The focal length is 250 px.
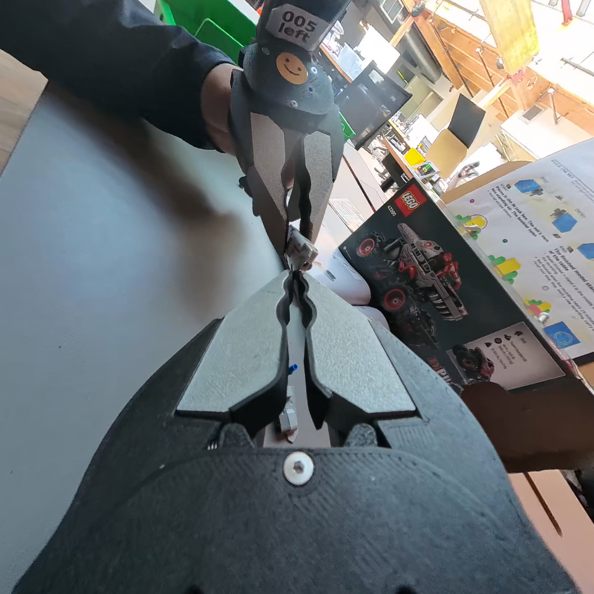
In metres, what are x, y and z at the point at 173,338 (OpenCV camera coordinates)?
(-0.085, 0.029, 0.172)

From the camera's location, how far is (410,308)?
0.316 meters

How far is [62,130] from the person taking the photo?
0.680 ft

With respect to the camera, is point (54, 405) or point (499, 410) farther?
point (499, 410)

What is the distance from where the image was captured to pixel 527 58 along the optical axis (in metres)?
4.845

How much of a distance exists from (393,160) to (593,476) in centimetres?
252.1

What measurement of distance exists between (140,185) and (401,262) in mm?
299

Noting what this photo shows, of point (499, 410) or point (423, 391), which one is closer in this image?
point (423, 391)

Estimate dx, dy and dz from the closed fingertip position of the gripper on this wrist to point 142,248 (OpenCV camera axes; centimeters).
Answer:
(-12.0, -2.4, 4.2)

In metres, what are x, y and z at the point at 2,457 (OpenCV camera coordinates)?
(-0.123, 0.067, 0.104)

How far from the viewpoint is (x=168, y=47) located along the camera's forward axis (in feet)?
0.700

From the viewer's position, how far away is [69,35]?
201 millimetres

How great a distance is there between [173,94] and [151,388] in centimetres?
27.2

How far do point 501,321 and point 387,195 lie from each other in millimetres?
4001

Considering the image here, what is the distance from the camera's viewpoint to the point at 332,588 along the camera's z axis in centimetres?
3.6

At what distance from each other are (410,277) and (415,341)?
0.081 m

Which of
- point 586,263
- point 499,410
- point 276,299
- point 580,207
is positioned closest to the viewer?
point 276,299

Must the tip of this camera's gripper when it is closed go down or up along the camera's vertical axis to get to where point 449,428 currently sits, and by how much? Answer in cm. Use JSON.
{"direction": "down", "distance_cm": 4.6}

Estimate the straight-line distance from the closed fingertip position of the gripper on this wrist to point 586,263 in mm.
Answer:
441

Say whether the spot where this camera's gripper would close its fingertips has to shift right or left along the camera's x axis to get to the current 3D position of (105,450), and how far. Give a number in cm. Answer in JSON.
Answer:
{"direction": "left", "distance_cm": 4.2}

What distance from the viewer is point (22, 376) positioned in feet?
0.394

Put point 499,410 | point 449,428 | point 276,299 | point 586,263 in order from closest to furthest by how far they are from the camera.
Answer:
point 449,428 < point 276,299 < point 499,410 < point 586,263

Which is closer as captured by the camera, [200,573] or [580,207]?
[200,573]

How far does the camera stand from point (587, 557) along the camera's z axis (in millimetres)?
349

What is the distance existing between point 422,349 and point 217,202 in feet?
0.983

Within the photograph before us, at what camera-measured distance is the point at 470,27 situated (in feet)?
16.024

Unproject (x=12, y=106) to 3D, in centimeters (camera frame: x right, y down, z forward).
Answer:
(-118.3, -79.2, 103.7)
